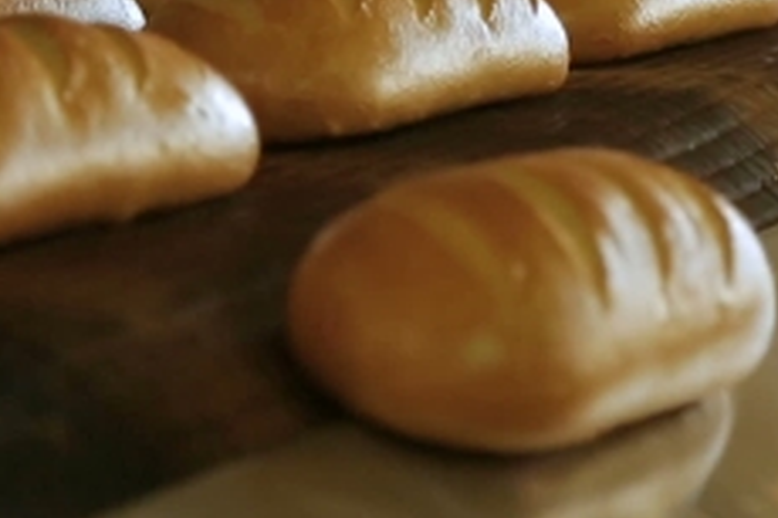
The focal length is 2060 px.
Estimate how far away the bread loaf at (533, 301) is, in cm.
115.8
